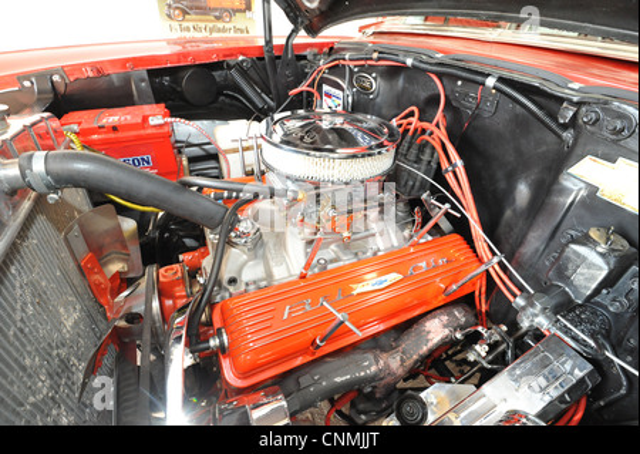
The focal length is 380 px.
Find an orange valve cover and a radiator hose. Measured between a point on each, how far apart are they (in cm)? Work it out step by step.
Orange valve cover: pixel (347, 291), depth ≈ 66.3 cm
Radiator hose: pixel (108, 182), depth ≈ 52.1 cm
Offset in the image plane ≈ 38.1 cm
Depth offset = 66.3 - 52.1 = 14.2 cm
Straight-line distance = √(offset in the image plane² + depth offset²) = √(38.1² + 14.2²) = 40.7 cm
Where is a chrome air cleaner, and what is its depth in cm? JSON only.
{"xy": [329, 145], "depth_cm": 64.9}
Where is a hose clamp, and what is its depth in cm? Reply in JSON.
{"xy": [40, 174], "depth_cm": 50.5}
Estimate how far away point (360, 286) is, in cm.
67.1
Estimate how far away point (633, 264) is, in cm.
49.5
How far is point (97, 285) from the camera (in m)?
0.73
